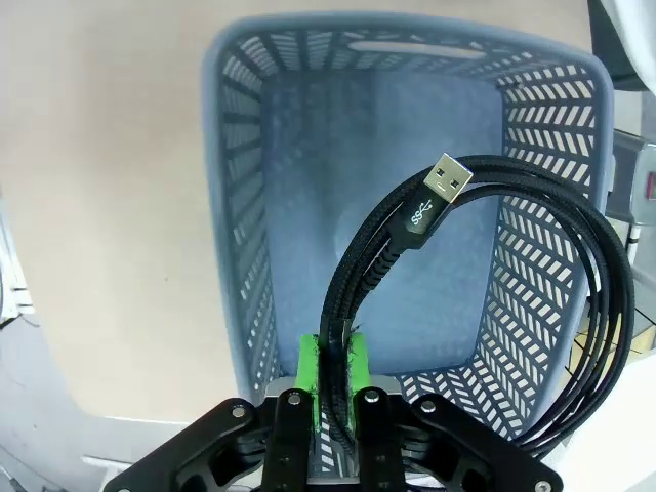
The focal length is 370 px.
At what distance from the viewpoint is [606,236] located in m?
0.130

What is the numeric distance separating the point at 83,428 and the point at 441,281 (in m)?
2.051

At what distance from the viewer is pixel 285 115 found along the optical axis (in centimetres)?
26.6

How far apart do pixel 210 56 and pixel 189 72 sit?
0.136 meters

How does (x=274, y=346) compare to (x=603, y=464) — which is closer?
(x=274, y=346)

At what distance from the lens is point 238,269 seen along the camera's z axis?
194mm

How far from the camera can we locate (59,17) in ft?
0.714

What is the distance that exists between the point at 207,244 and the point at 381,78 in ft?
0.647

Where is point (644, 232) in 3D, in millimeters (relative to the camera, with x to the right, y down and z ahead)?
(1562, -110, 1347)

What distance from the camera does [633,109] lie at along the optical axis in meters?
1.092

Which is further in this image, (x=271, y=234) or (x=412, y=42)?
(x=271, y=234)

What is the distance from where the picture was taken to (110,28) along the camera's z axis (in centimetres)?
23.0

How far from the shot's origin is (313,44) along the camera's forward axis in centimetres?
17.7

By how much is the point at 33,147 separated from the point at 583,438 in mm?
863

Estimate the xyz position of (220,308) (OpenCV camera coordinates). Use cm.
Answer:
(-9.8, 4.9, 32.7)

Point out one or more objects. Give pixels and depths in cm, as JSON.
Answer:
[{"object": "empty basket", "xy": [234, 215], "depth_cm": 18.6}]

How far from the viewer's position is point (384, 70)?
251 mm

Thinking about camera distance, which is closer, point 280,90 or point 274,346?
point 280,90
